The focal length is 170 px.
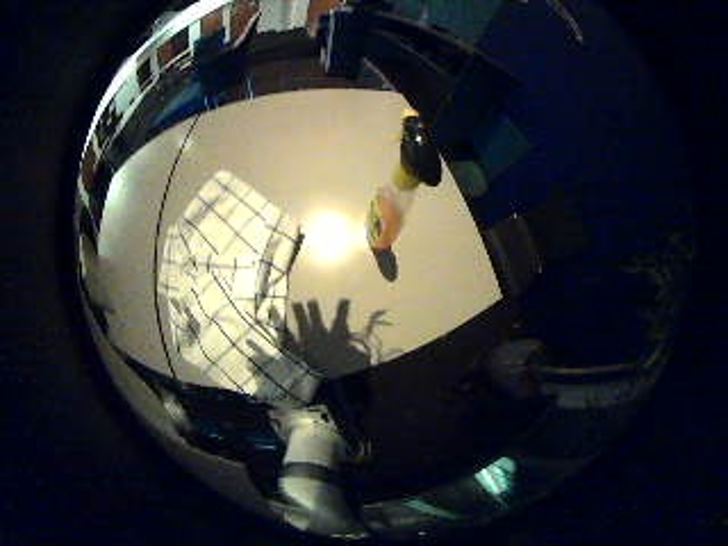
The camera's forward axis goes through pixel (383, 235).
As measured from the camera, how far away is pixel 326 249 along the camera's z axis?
317 mm

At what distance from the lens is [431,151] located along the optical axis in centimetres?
14.4

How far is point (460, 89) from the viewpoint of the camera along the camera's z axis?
0.732m

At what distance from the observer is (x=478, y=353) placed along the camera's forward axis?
4.074ft

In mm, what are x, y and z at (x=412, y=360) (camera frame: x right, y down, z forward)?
(201, 1002, 1095)

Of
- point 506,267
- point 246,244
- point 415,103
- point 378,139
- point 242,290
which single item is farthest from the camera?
point 415,103

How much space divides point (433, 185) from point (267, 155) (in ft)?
1.388

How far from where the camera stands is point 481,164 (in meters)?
1.316

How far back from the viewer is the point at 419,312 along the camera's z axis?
1.037 feet

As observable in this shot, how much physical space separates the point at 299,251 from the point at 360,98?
0.583m

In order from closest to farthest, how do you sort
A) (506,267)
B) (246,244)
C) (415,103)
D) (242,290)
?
1. (242,290)
2. (246,244)
3. (506,267)
4. (415,103)

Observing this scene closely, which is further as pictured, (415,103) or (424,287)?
(415,103)

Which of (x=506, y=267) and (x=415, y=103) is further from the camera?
(x=415, y=103)

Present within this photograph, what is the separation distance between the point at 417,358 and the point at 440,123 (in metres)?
1.695

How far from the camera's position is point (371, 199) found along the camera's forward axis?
38.2cm

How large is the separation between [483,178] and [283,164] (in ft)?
4.701

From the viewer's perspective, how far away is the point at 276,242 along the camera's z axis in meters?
0.258

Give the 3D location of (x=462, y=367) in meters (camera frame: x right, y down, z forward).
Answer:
(0.675, 1.219, 1.160)

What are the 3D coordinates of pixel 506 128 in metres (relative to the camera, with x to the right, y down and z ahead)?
(0.894, -0.755, 0.984)

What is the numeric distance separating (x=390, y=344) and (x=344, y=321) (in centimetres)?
9.5

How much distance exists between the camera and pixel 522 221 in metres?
1.111

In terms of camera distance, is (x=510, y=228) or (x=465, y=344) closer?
(x=510, y=228)

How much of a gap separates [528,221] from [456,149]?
2.777 ft
